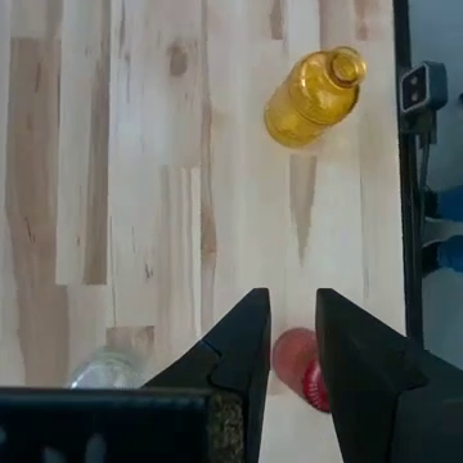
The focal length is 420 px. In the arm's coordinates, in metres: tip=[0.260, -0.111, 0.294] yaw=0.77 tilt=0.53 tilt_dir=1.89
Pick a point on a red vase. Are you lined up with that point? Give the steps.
Red vase: at (299, 367)
Spot straight below the gripper: (193, 291)
Offset right in the picture ≈ 0.084 m
Offset up in the picture ≈ -0.064 m
Picture right, in the arm's axes = (cos(yaw), sin(yaw)) = (cos(0.77), sin(0.77)) = (0.718, 0.696)
Picture up, in the arm's axes = (-sin(yaw), cos(yaw)) = (-0.696, 0.718)
Move = offset right × picture right + offset up × picture up = 0.084 × (0.718, 0.696) + (-0.064) × (-0.696, 0.718) = (0.105, 0.013) m
Goal = tip + move = (0.260, -0.111) + (0.105, 0.013) = (0.365, -0.098) m
Length of the move = √(0.105² + 0.013²) = 0.106 m
Lined up (within 0.02 m)? 0.106 ≥ 0.02, so no
